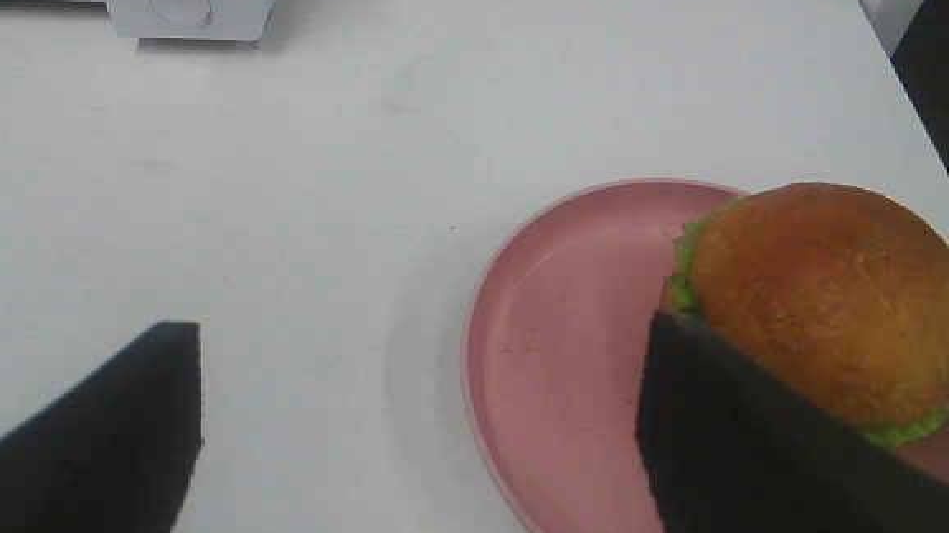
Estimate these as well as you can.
the pink plate at (570, 291) left-right relation to gripper: Right
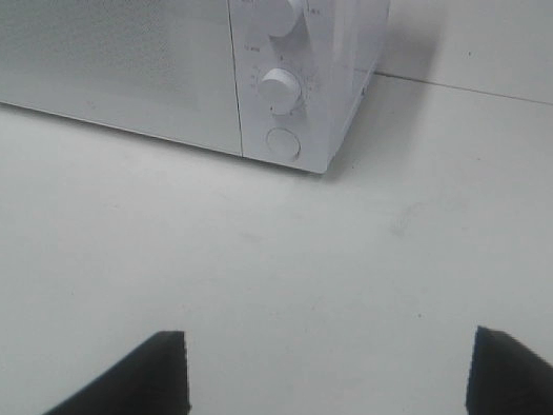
the microwave at (258, 79) left-right relation to gripper: Left
